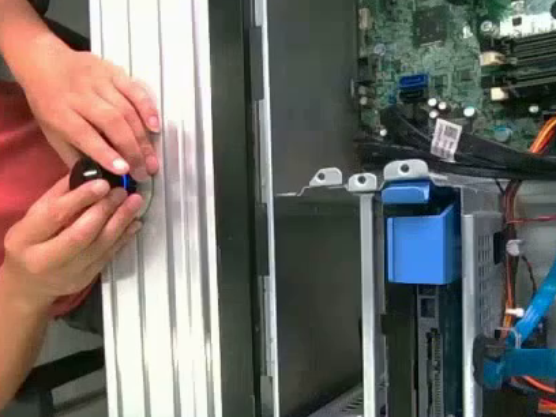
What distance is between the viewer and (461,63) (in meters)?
0.334

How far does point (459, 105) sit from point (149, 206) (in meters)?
0.256

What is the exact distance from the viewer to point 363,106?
1.185ft

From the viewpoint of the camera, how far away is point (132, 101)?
1.418ft

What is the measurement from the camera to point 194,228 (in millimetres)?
433

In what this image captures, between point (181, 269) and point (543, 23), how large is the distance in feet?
0.977

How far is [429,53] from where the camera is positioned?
342 mm

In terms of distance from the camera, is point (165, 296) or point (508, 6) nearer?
point (508, 6)

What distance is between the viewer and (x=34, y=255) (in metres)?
0.429

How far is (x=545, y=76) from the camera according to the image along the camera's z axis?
309 mm

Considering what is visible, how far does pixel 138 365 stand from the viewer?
1.501 feet

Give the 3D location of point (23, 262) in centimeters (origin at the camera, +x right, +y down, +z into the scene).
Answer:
(-21.3, 4.5, 43.7)

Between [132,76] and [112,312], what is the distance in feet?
0.678

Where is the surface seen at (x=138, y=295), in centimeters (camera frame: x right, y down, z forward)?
(-12.1, 7.5, 45.8)
